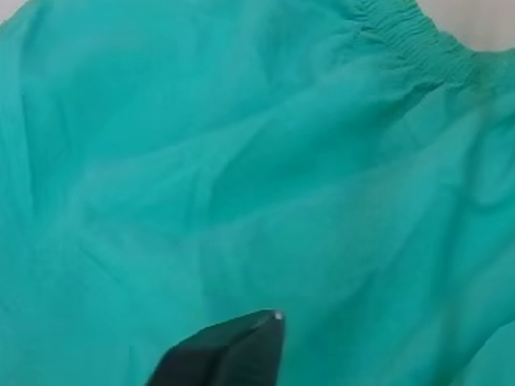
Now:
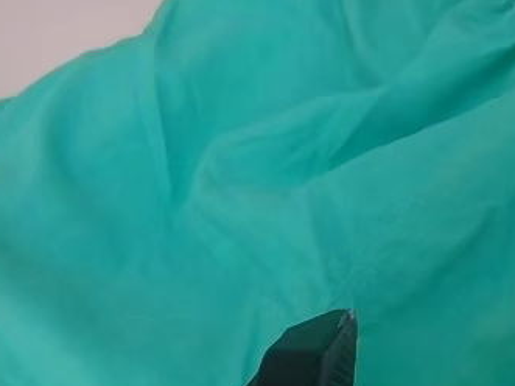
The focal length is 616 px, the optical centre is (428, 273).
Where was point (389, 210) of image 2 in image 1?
[274, 263]
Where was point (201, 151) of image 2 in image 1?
[72, 175]
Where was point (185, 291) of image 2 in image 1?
[56, 328]
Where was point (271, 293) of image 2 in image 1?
[152, 336]
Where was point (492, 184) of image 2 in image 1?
[372, 246]
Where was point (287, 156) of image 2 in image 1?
[169, 194]
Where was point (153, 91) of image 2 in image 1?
[17, 103]
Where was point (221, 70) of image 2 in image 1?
[97, 90]
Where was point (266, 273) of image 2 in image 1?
[147, 315]
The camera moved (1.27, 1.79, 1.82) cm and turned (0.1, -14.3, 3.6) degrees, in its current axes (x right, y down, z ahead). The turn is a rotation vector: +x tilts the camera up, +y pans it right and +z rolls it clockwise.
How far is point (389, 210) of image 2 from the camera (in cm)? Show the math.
Same point in image 1: (274, 263)
Lens distortion: small
Without the rotation = (274, 263) rotated by (-0.1, 14.3, -3.6) degrees = (430, 269)
Shift in y = 269 - 210 = 59 px
Pixels from centre = 269 - 273 = -4 px
Depth = (focal length * move down - pixels from centre * move ahead) / shift = (616 * 1.79 - (-4) * 1.82) / 59 = (1102.64 - (-7.28)) / 59 = 1109.92 / 59 = 18.8 cm
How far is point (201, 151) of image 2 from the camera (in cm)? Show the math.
Same point in image 1: (72, 175)
Lens distortion: too large to triangulate
Depth ≈ 24.0 cm
